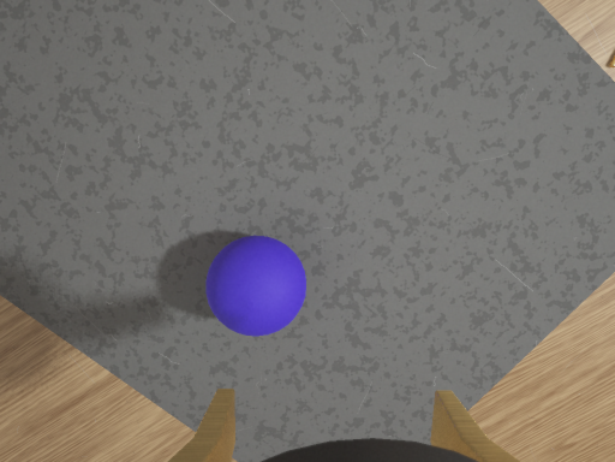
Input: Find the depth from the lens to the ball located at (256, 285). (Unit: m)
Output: The depth is 0.199 metres.
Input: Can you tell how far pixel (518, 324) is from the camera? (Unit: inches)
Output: Estimated at 10.4 inches.
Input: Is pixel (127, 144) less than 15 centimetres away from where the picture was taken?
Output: No
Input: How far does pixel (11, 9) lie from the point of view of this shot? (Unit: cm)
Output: Roughly 22.2 centimetres.
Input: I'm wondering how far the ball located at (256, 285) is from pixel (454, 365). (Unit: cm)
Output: I'd say 15.8 centimetres.
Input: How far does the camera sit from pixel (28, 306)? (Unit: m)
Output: About 0.259 metres from the camera.
